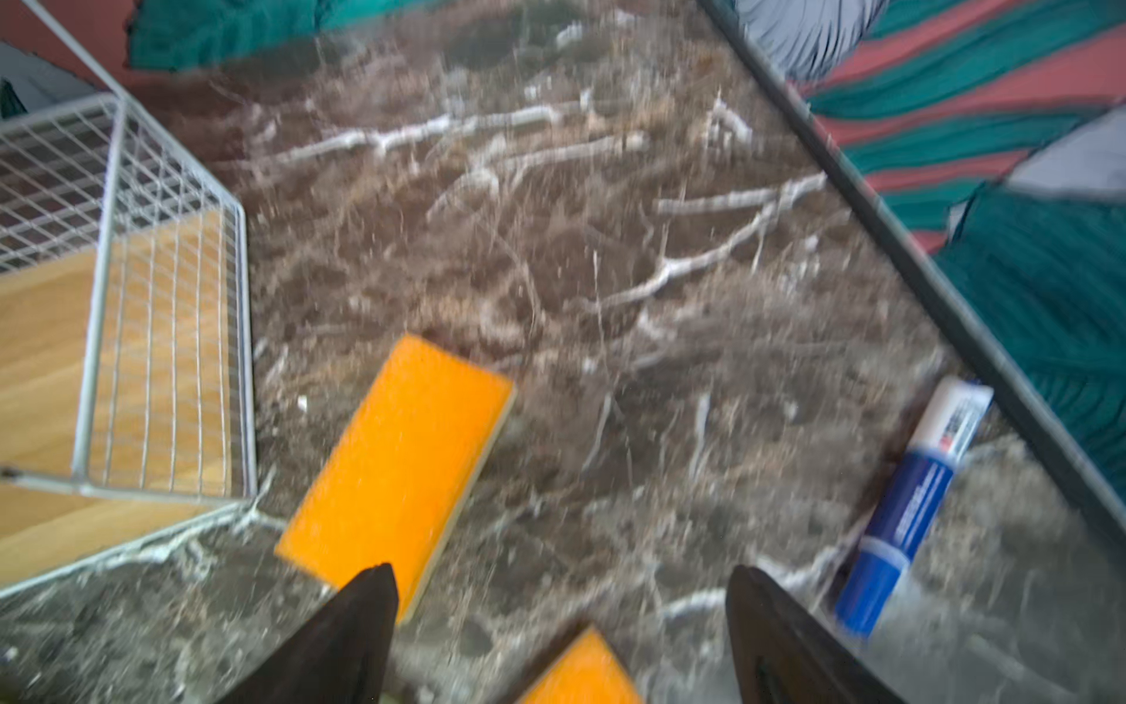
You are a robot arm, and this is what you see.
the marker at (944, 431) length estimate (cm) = 12.9
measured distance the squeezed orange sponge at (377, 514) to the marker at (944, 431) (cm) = 27.6
